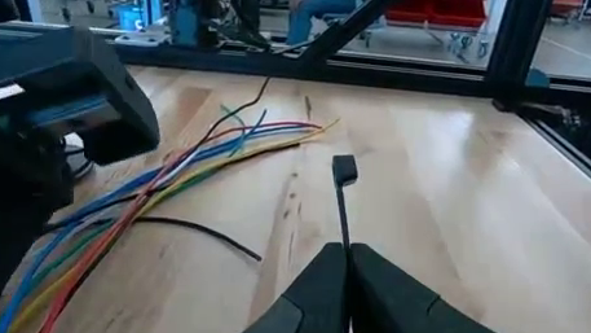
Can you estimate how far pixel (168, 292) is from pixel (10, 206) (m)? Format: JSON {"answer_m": 0.069}
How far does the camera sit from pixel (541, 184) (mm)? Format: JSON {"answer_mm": 300}
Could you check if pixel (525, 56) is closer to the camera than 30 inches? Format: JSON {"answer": true}
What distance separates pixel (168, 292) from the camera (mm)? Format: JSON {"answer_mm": 180}
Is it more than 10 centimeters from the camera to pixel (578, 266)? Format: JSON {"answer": true}
